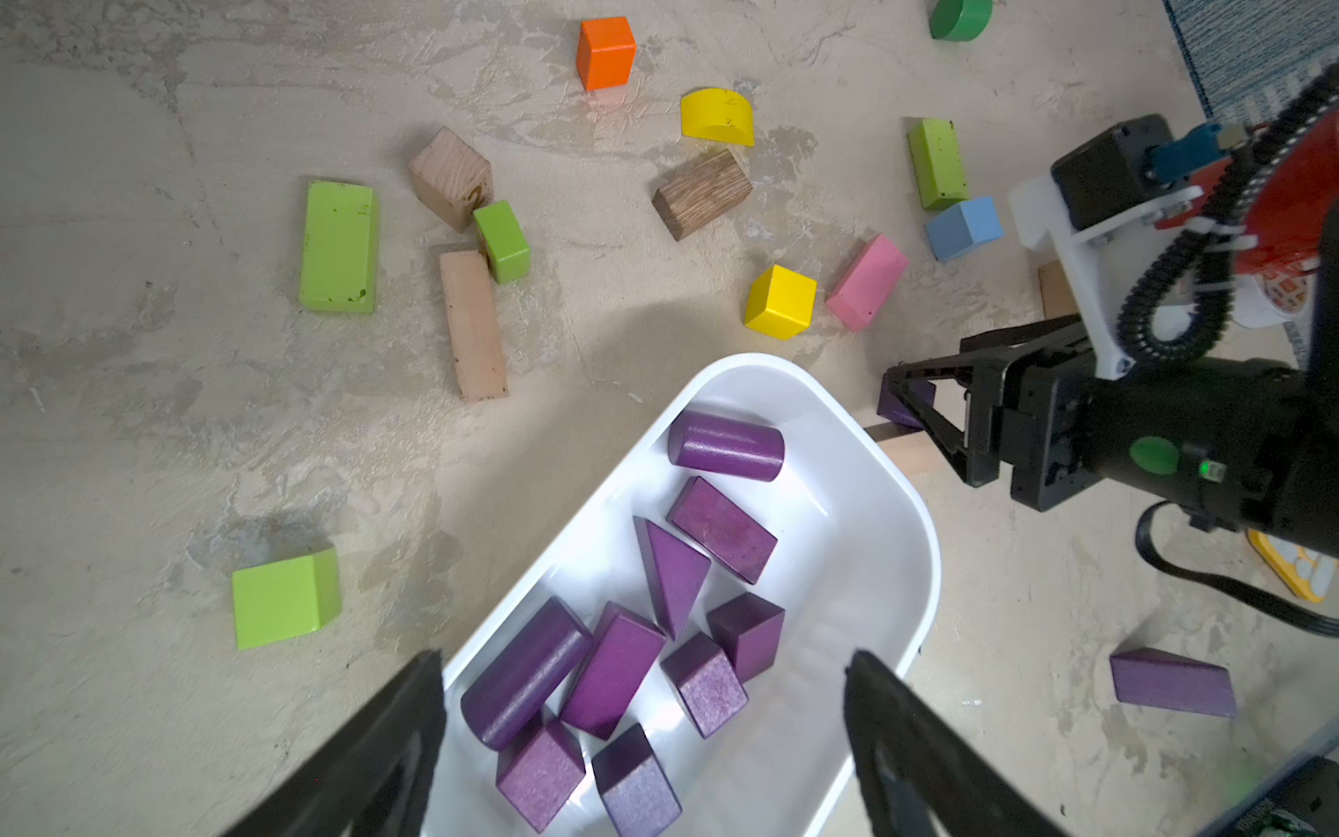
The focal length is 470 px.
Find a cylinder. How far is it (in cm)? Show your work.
Pixel: (713, 443)
Endpoints: (721, 473), (730, 419)
Apparent span = sqrt((730 - 721)**2 + (473 - 419)**2) = 55 px
Actual span ~ 2.8 cm
Depth = focal length * actual span / apparent span = 470 * 2.8 / 55 = 23.9 cm
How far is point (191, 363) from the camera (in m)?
0.221
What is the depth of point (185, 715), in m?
0.202
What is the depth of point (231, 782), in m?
0.202
